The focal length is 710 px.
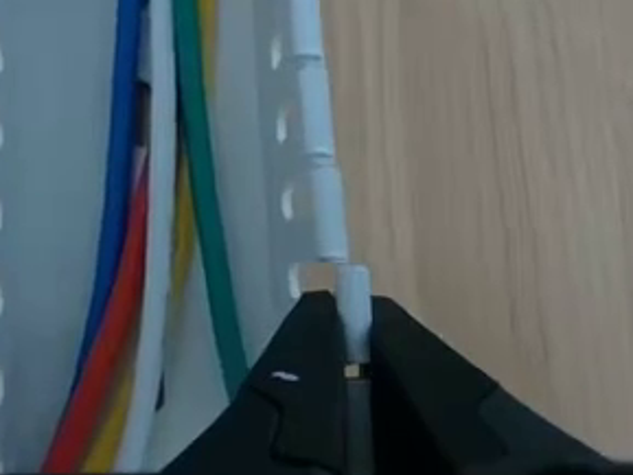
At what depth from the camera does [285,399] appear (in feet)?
0.234

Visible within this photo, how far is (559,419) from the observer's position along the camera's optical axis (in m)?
0.146

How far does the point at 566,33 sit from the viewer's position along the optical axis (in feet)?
0.515

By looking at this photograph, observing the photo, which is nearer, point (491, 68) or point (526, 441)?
point (526, 441)

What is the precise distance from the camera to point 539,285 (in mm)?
149

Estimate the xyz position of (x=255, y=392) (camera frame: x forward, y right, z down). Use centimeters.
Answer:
(7.3, -0.6, 1.6)

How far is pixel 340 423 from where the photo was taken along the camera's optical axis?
6.8 centimetres

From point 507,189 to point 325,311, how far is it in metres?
0.069

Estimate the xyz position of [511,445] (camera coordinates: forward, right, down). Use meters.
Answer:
(0.063, 0.017, 0.018)

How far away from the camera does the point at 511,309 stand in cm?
14.8

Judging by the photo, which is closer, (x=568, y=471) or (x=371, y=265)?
(x=568, y=471)

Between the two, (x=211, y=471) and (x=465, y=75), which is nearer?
(x=211, y=471)

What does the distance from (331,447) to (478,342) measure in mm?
88

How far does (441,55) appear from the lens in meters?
0.153

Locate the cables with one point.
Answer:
(163, 136)

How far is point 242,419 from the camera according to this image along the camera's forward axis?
6.8 cm

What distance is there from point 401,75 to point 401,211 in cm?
2.9

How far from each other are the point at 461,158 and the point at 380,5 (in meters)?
0.037
